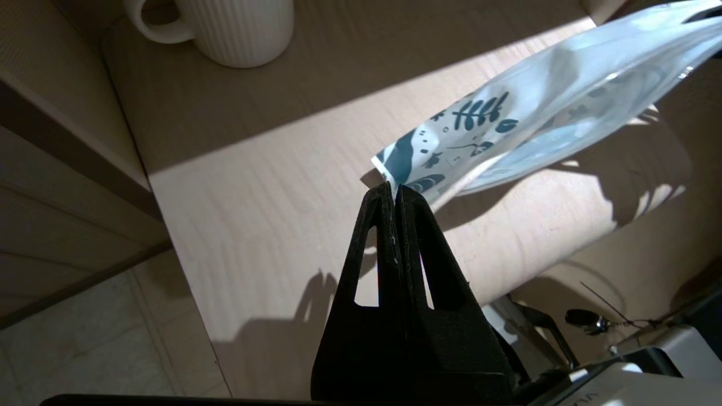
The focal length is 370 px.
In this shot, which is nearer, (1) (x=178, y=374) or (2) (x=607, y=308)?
(1) (x=178, y=374)

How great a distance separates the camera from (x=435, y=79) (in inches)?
13.33

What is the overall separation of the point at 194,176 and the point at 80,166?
81mm

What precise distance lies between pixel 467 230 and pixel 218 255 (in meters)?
0.198

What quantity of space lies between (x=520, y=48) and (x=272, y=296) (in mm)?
330

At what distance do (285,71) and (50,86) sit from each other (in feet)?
0.566

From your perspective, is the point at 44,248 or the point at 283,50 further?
the point at 44,248

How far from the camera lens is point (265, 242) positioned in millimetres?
281

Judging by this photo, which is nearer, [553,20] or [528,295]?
[553,20]

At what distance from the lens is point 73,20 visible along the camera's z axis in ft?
0.901

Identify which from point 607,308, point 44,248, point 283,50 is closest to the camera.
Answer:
point 283,50

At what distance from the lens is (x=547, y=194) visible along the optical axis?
0.324 meters

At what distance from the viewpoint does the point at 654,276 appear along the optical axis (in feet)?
3.623

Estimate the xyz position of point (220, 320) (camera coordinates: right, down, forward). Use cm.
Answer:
(-10.0, 7.9, 26.2)

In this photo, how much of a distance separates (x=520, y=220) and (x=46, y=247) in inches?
31.91

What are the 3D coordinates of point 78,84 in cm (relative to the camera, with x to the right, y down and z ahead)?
(-17.4, -7.7, 22.5)

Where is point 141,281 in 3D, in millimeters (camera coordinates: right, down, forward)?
(-566, 188, 949)

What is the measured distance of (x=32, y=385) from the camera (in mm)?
876

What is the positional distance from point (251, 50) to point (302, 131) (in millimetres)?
76

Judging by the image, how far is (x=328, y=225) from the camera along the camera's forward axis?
0.954 feet

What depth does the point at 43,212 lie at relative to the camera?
587mm

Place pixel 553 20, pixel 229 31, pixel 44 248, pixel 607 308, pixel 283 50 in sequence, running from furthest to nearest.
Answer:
pixel 607 308
pixel 44 248
pixel 553 20
pixel 283 50
pixel 229 31

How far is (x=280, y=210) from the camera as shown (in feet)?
0.947
